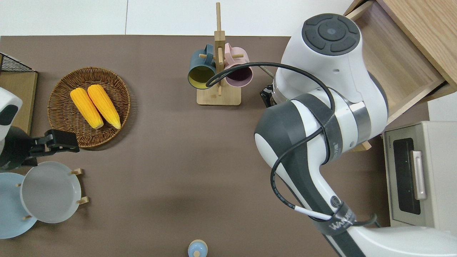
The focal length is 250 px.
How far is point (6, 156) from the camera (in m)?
0.367
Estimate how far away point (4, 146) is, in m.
0.364
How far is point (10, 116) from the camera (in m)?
0.350
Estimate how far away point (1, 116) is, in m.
0.336
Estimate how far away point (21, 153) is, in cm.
39.2
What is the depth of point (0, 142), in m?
0.345
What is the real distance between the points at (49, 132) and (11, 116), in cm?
7.7
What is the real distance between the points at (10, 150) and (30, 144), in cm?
3.9
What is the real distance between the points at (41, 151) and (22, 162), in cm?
4.5
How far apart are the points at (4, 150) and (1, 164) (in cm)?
2.4
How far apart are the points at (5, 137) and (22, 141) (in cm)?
2.7
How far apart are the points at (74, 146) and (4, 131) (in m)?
0.131
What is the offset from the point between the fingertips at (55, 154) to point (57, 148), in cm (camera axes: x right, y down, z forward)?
4.4, -1.7, -5.9
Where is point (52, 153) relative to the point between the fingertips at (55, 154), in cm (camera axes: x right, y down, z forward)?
4.1, -0.9, -6.7
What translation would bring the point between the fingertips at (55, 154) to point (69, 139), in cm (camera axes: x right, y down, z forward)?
6.0, -3.3, -4.9
